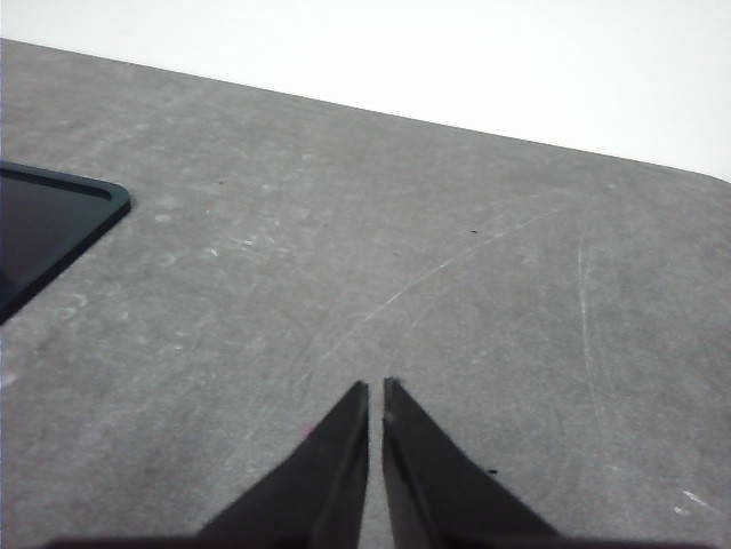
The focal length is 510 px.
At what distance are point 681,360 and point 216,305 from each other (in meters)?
0.308

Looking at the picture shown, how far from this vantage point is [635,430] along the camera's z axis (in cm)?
29.0

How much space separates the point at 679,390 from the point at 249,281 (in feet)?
0.926

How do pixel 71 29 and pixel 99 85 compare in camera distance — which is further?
pixel 71 29

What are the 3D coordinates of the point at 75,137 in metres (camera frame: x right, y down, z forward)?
(-0.274, -0.124, 0.475)

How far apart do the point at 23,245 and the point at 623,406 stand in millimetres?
380

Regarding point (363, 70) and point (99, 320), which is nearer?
point (99, 320)

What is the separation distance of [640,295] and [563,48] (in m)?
0.359

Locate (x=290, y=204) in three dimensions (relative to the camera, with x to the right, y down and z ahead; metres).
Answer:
(-0.073, -0.059, 0.441)

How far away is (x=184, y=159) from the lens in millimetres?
477

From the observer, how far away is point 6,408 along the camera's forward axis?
23.5 centimetres

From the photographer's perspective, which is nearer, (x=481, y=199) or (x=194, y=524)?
(x=194, y=524)

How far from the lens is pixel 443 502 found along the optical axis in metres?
0.074

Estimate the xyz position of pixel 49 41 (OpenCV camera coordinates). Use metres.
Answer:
(-0.431, -0.306, 0.683)

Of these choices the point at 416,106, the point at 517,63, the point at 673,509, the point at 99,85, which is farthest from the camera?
the point at 416,106

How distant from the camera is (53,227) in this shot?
13.74 inches

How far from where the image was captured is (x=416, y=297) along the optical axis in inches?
14.19

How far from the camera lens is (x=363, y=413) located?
0.350 feet

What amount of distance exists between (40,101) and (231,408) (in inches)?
18.06

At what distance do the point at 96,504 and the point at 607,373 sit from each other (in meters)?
0.285

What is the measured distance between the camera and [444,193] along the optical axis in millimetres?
514

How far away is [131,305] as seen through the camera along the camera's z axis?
0.305m

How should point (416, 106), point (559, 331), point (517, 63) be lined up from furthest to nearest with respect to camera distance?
point (416, 106), point (517, 63), point (559, 331)
